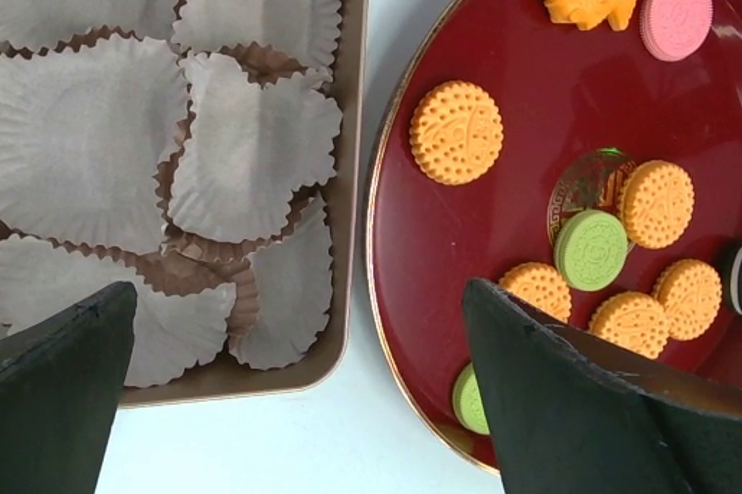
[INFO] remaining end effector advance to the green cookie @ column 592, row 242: 4.1 inches
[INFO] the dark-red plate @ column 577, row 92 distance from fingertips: 8.7 inches
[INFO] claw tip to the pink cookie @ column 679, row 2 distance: 11.1 inches
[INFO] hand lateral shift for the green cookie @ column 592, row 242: Right 6.2 inches
